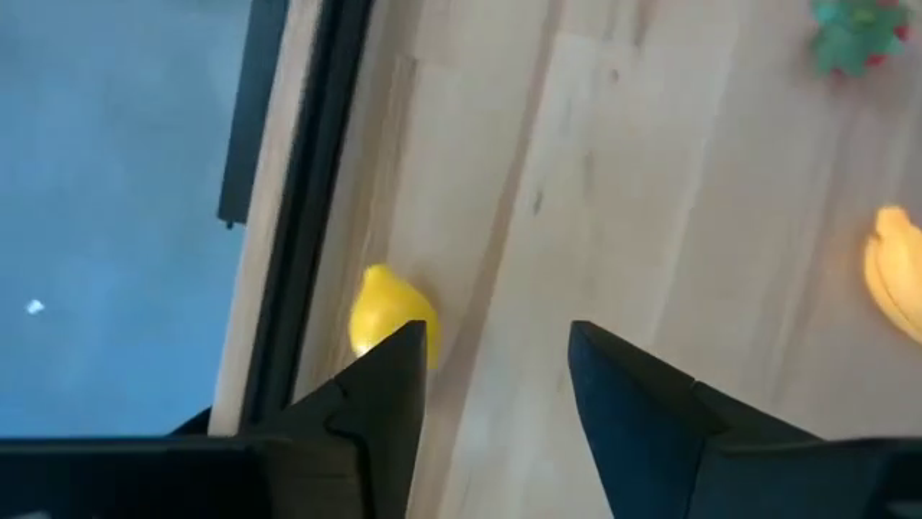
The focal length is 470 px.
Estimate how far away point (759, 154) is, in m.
0.226
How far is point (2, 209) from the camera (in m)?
1.179
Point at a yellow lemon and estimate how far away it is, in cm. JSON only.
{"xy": [392, 304], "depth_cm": 23.6}
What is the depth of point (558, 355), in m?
0.243
